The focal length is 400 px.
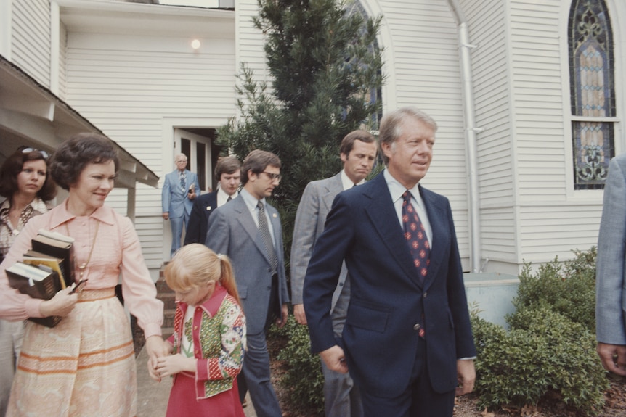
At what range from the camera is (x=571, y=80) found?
7.80 metres

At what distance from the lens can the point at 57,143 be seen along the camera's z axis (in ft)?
13.8

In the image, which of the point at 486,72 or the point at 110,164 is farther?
the point at 486,72

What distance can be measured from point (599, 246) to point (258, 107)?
17.1ft

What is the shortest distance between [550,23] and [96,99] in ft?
30.0

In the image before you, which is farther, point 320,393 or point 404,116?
point 320,393

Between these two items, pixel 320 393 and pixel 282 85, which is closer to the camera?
pixel 320 393

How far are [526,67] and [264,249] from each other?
6.82 metres

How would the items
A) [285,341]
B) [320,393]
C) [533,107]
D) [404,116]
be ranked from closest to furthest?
[404,116] < [320,393] < [285,341] < [533,107]

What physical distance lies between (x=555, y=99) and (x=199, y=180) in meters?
7.78

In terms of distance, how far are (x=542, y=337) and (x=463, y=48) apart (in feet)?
20.4

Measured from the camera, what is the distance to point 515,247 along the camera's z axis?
7227mm

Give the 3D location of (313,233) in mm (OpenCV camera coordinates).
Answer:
(3, 196, 3051)

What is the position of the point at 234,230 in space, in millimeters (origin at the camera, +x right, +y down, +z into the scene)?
(-607, 169, 3080)

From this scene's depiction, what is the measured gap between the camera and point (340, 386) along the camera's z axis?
266 centimetres

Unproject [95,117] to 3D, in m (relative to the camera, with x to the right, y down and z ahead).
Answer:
(-4.52, -1.90, 8.23)

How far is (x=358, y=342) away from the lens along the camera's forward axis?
184 cm

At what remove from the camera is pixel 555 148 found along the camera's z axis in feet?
24.6

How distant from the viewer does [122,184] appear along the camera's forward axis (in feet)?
22.5

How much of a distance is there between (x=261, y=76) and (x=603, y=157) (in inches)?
273

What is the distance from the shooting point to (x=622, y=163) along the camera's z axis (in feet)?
5.89

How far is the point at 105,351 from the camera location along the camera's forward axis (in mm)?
1908

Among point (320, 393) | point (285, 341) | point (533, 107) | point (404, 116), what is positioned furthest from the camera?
point (533, 107)
